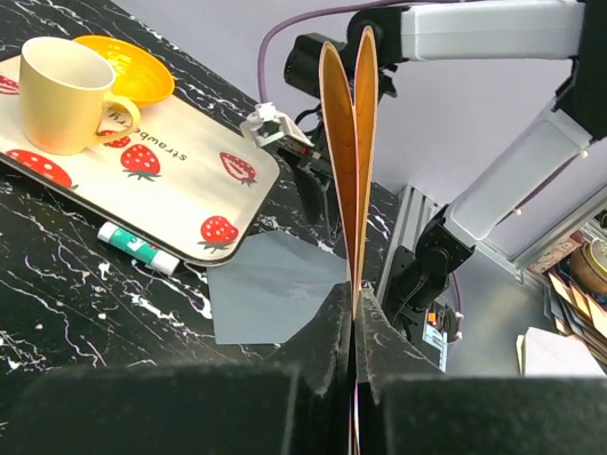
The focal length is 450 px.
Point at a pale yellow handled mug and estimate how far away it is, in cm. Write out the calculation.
Position in the image: (54, 121)
Edges: (21, 107), (116, 74)
Size in pixels = sqrt((116 - 21)^2 + (107 - 74)^2) = 101 px
Physical size ≈ 9.8 cm
Depth = focal length * physical size / size in pixels = 450 * 9.8 / 101 = 43.7 cm
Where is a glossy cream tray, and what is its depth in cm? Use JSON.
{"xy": [183, 183], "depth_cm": 57.3}
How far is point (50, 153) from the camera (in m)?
0.489
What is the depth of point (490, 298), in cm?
81.7
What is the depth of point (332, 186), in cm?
54.0
